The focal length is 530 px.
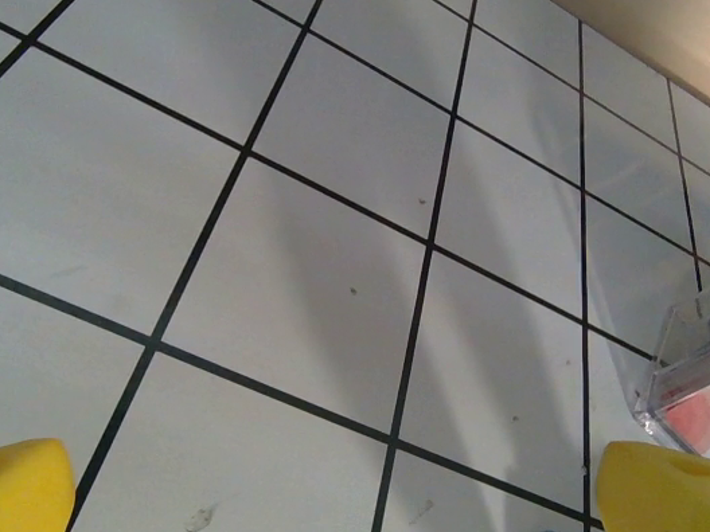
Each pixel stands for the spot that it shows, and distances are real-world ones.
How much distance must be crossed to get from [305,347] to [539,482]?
0.120 meters

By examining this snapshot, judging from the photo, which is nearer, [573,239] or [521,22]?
[573,239]

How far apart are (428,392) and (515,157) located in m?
0.173

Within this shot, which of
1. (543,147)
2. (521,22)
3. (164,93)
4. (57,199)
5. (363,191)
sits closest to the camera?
(57,199)

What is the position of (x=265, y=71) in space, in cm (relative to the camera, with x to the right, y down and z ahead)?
(-4.5, -9.8, 26.8)

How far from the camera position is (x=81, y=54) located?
0.732 ft

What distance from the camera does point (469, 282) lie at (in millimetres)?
267

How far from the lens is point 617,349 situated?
0.295 metres

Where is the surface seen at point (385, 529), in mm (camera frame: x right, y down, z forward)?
(11, 97, 193)

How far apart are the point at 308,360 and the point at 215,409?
0.136 feet

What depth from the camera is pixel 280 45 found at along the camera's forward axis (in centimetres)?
28.1

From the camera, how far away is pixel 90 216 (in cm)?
19.4

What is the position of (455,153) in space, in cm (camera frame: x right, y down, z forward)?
(5.7, -6.4, 30.7)

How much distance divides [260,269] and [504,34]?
285 mm

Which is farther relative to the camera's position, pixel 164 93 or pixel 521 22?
pixel 521 22

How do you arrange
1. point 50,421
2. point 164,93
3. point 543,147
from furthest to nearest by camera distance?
point 543,147, point 164,93, point 50,421

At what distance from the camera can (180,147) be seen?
22.5 centimetres

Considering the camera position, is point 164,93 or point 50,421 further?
point 164,93

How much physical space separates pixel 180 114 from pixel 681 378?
10.77 inches

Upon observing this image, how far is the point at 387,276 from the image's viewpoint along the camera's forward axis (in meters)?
0.245

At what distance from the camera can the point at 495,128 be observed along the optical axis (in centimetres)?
33.6

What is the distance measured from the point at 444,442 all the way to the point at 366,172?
133 mm

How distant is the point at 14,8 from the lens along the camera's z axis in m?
0.218
